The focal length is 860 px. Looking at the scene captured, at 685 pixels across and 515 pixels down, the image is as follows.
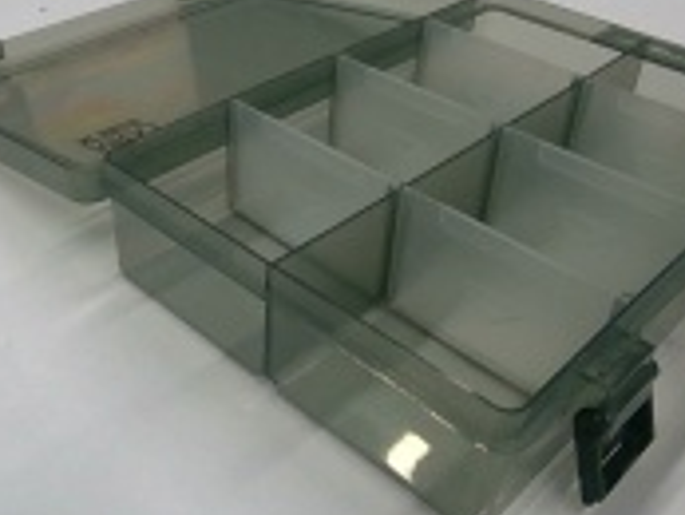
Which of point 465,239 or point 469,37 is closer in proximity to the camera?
point 465,239

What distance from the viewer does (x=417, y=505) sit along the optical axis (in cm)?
20.0

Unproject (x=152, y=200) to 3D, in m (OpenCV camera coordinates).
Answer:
(-0.049, -0.015, 0.216)

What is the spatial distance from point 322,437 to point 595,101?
0.488ft

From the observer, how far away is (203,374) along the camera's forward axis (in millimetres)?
225

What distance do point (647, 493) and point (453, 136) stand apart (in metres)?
0.116

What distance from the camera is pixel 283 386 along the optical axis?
0.217m

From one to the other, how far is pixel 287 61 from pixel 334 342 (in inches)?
8.42

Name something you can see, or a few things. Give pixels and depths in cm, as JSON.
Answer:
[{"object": "box", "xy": [445, 243], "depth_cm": 22.5}]

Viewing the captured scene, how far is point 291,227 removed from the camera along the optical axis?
26.3cm

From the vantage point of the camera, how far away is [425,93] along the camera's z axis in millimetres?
272

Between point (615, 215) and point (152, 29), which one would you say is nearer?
point (615, 215)

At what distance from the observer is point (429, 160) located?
27.9 cm

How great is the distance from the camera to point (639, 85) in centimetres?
32.1

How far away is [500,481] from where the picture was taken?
0.181 metres

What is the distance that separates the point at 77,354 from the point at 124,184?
0.048 meters

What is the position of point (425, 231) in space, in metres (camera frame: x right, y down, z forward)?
(0.021, -0.007, 0.228)

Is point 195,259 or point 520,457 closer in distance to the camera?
point 520,457
